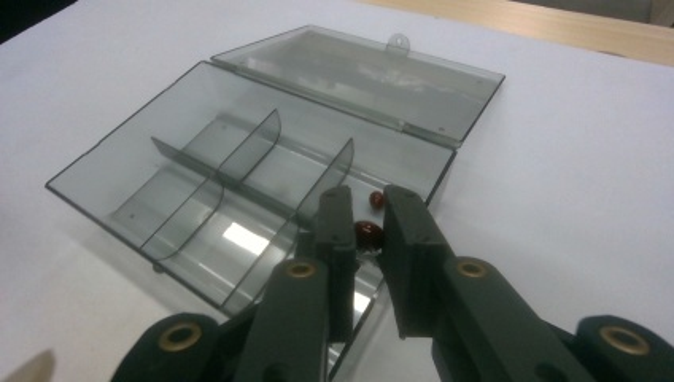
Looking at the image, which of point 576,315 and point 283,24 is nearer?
point 576,315

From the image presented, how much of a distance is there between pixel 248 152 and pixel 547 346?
201 mm

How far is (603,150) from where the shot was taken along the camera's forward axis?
0.222m

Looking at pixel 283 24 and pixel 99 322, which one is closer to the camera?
pixel 99 322

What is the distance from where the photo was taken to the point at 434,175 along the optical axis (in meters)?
0.218

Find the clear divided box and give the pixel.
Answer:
(197, 159)

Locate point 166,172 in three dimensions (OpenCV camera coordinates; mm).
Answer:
(-118, -14, 240)

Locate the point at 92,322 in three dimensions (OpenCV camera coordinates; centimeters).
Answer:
(-13.0, 7.0, 18.4)

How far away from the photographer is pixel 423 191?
21.2 centimetres

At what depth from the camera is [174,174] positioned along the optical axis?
238 mm

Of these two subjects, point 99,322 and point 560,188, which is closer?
point 99,322

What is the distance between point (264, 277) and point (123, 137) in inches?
4.87

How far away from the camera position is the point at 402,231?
7.9cm

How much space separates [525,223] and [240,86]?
201 mm

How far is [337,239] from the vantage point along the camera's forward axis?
0.076 m

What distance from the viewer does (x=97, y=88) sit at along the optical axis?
0.996ft

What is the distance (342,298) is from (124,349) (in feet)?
0.518

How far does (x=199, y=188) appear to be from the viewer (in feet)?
0.656
